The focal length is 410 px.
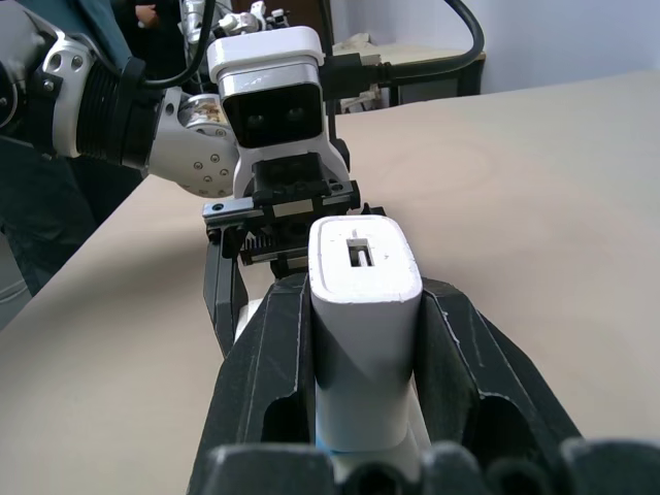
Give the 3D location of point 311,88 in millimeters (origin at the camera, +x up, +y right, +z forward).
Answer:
(65, -5, 166)

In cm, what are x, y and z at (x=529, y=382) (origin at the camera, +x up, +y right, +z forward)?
(-2.1, 3.2, 6.2)

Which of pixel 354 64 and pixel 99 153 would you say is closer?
pixel 354 64

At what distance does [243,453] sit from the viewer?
1.99 inches

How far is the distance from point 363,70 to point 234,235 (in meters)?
0.096

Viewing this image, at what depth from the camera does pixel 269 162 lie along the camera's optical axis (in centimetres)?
19.5

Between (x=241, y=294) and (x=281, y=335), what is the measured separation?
11.9cm

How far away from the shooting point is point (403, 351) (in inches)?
3.25

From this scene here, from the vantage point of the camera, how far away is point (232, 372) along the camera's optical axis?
6.3cm

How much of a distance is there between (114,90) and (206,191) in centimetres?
7.9

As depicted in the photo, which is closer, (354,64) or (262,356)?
(262,356)

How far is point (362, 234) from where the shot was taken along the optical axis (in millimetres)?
98

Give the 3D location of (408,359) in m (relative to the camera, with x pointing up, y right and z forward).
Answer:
(-0.023, 0.018, 0.085)

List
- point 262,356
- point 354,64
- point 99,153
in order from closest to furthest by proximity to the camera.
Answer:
point 262,356 < point 354,64 < point 99,153

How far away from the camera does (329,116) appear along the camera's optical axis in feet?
0.661

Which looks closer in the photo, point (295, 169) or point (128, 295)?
point (295, 169)

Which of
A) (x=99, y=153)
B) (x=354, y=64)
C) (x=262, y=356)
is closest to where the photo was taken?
(x=262, y=356)

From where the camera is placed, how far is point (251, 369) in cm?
6.3

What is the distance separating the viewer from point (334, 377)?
85mm

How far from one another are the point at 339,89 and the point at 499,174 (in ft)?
0.888

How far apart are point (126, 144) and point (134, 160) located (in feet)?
0.038

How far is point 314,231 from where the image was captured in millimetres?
100

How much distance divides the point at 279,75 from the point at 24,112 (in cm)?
16.1
